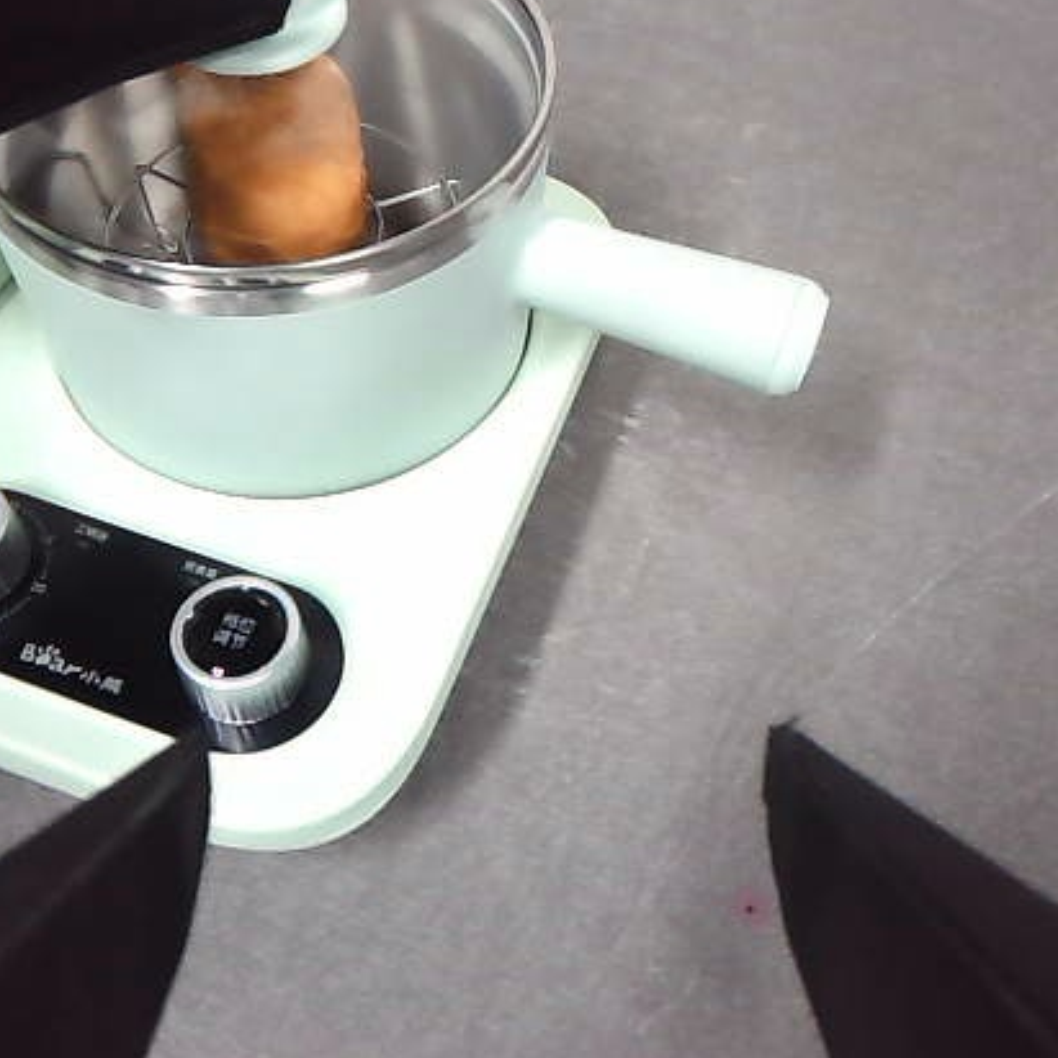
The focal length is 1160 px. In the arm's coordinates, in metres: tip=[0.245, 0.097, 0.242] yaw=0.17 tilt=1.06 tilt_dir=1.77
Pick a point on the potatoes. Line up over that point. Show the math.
Potatoes: at (269, 160)
Where the gripper would land: below the picture
Gap right in the picture ≈ -0.061 m
Gap up in the picture ≈ 0.202 m
Picture right, in the arm's axes = (cos(yaw), sin(yaw)) = (cos(0.17), sin(0.17)) = (0.986, 0.169)
Picture up, in the arm's axes = (-sin(yaw), cos(yaw)) = (-0.169, 0.986)
Move = gap right * picture right + gap up * picture up = -0.061 * (0.986, 0.169) + 0.202 * (-0.169, 0.986) = (-0.094, 0.189) m
Goal = tip + move = (0.245, 0.097) + (-0.094, 0.189) = (0.151, 0.286) m
Distance to move = sqrt((-0.094)^2 + 0.189^2) = 0.211 m
Lined up before moving (within 0.02 m)? 0.211 >= 0.02, so no
